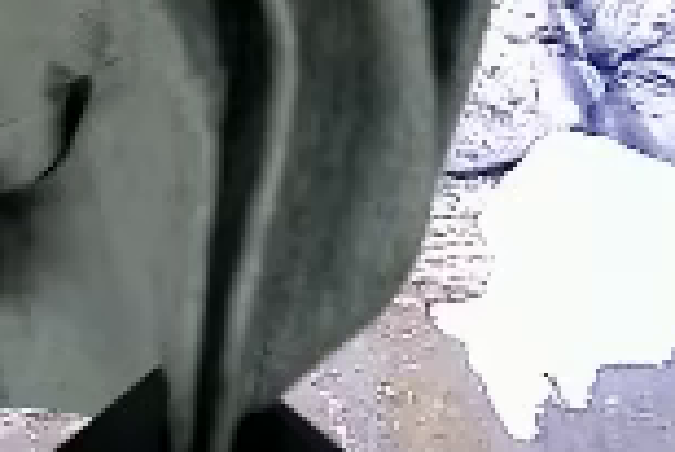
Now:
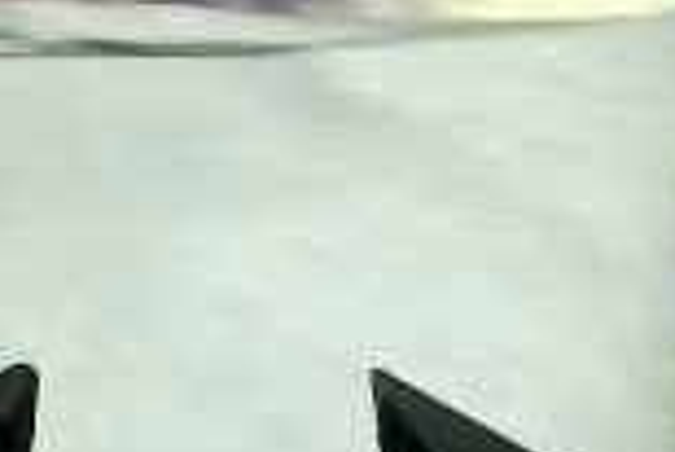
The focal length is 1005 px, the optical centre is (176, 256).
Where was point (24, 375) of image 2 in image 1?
on the gripper
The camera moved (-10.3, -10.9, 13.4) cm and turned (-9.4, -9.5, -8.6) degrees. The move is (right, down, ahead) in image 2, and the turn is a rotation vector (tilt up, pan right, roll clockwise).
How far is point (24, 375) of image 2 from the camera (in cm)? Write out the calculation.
In image 1: it moves with the camera, so can't triangulate
Depth by eye ≈ 15.9 cm
